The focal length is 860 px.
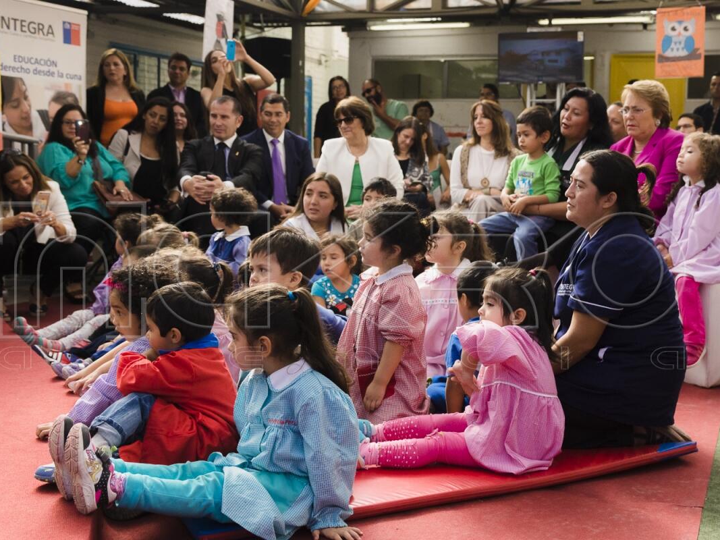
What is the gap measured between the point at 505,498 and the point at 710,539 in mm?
595

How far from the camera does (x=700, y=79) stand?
424 inches

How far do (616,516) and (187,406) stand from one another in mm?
1339

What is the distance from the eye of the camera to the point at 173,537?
7.78 feet

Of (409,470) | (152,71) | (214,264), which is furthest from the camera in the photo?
(152,71)

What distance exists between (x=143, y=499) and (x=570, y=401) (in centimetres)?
154

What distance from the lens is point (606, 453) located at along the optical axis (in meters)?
3.01

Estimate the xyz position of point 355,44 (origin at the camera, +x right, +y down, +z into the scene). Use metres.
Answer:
(-0.06, -3.04, 11.59)

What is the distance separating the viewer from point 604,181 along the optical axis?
3.03 meters

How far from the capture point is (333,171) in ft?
17.3

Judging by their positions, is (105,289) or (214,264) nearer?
(214,264)

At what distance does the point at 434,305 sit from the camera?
3.72 m

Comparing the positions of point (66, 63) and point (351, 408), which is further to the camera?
point (66, 63)

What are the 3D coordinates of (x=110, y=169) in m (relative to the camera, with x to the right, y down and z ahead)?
(-1.74, -0.70, 5.95)

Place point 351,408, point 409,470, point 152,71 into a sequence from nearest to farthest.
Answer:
point 351,408
point 409,470
point 152,71

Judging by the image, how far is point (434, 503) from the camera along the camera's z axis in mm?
2609

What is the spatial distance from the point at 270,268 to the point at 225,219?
4.20 feet

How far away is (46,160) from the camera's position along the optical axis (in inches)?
231

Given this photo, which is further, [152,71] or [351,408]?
[152,71]

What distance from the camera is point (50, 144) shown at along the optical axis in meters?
5.85

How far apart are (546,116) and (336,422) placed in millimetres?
2932

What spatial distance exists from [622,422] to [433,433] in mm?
688

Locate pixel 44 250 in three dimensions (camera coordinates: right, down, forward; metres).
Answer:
(-2.02, -0.13, 5.47)
